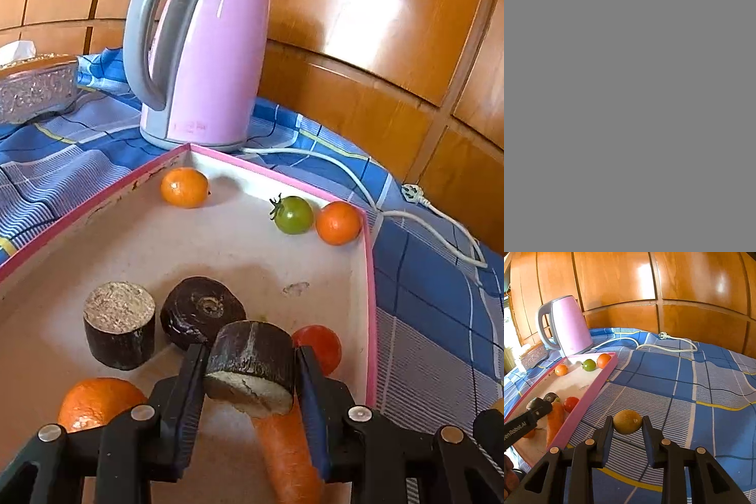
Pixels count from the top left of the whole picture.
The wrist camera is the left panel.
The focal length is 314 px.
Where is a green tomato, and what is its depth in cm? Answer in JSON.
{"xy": [293, 214], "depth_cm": 24.4}
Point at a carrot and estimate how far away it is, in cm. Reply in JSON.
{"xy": [293, 471], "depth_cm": 10.3}
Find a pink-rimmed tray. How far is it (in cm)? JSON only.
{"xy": [13, 267], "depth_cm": 12.7}
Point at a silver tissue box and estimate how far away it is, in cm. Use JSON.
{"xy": [16, 94], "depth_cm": 28.3}
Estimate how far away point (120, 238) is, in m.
0.202
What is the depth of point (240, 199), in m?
0.281
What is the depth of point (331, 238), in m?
0.256
